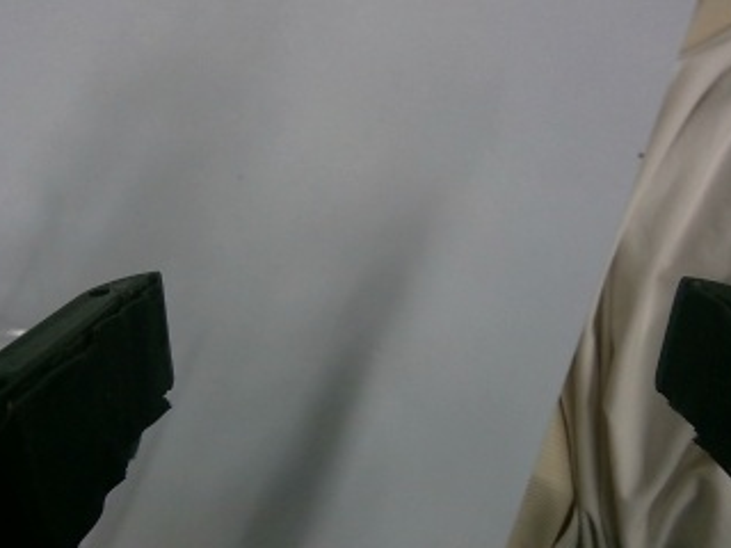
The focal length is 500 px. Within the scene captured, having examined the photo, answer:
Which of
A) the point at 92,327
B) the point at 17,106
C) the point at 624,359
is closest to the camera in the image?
the point at 92,327

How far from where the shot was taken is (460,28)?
207mm

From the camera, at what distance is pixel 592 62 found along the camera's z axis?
0.709 feet

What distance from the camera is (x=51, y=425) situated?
2.40 inches

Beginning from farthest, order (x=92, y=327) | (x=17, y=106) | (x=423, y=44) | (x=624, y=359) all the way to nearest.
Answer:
(x=624, y=359) > (x=423, y=44) > (x=17, y=106) > (x=92, y=327)

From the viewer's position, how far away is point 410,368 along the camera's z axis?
0.190 m

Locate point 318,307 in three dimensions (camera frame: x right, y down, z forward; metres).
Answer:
(-0.017, 0.012, 0.186)

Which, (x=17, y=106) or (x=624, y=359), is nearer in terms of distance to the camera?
(x=17, y=106)

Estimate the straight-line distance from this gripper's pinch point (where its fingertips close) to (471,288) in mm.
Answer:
90

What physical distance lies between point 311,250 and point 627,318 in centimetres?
16.1

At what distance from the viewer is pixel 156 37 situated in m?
0.185

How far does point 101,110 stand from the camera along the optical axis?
0.179m

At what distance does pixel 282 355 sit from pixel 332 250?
0.142ft

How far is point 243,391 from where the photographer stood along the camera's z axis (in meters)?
0.178

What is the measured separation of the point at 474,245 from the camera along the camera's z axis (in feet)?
0.652

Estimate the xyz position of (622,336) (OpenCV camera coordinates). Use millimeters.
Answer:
(126, 31, 242)

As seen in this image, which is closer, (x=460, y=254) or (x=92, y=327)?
(x=92, y=327)

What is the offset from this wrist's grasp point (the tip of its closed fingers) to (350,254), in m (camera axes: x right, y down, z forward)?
(-0.016, -0.015, 0.076)

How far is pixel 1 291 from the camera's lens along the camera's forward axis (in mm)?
168

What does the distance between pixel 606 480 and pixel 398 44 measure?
0.226m

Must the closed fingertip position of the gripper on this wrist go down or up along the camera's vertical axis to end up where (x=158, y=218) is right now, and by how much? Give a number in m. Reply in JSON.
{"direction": "up", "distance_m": 0.028}

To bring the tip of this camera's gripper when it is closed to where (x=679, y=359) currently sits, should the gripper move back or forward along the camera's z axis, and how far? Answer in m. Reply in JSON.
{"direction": "back", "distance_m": 0.029}

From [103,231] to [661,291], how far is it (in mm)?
246

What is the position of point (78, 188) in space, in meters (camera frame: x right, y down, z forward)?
(-0.101, -0.030, 0.175)

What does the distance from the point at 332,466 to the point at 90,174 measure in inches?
5.38

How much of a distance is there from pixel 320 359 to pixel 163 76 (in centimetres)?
12.0
